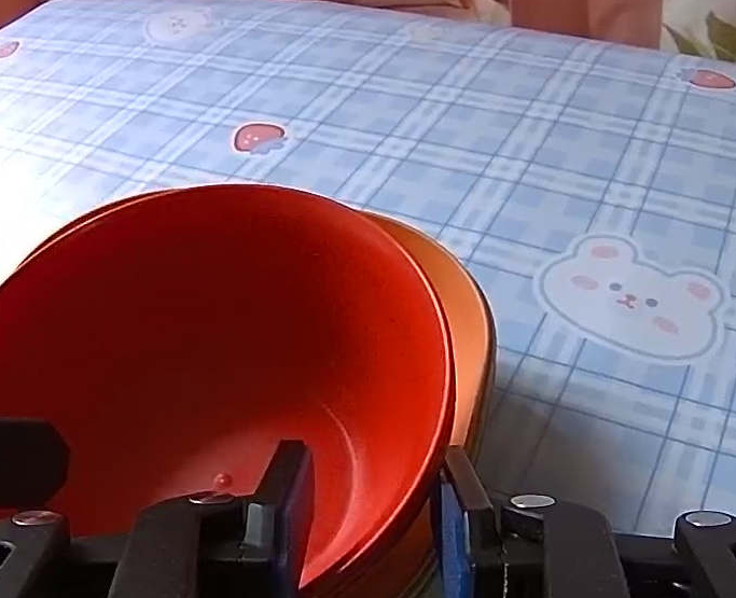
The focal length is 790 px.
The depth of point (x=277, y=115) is 0.384 meters.
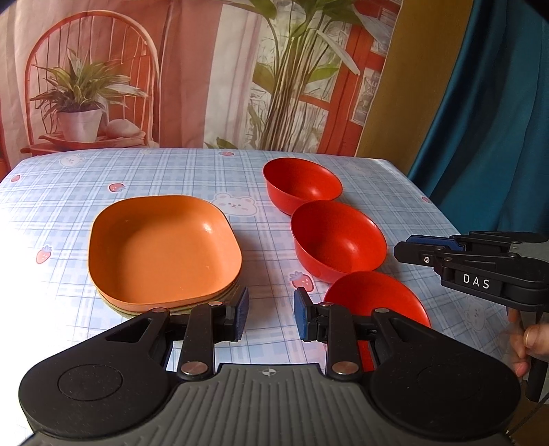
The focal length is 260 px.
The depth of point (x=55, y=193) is 0.299 meters.
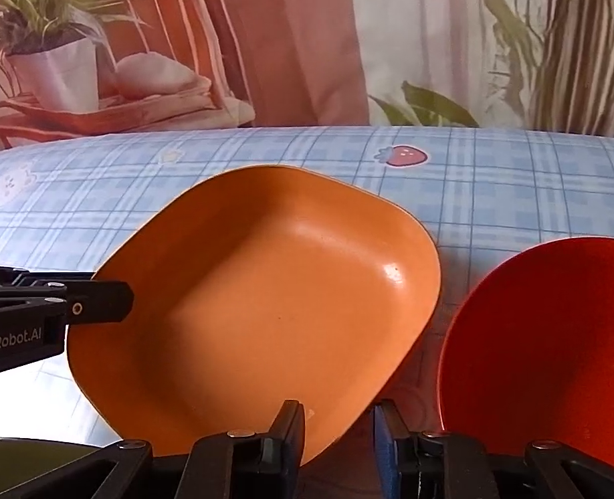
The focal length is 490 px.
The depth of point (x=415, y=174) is 0.278 meters.
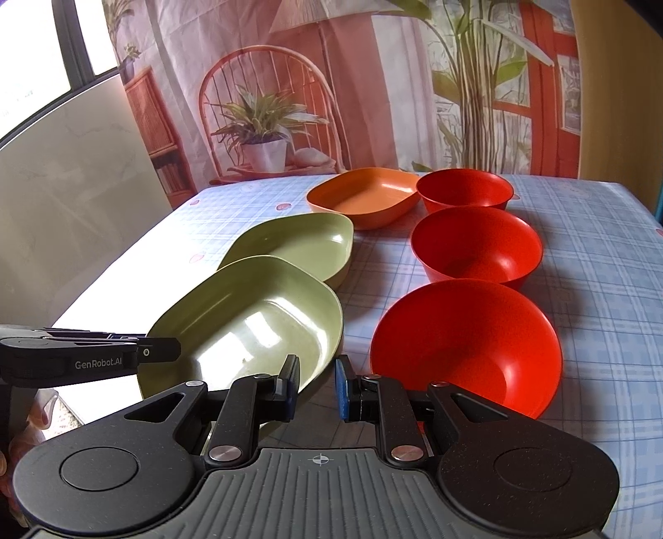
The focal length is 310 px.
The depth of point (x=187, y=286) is 0.392 meters.
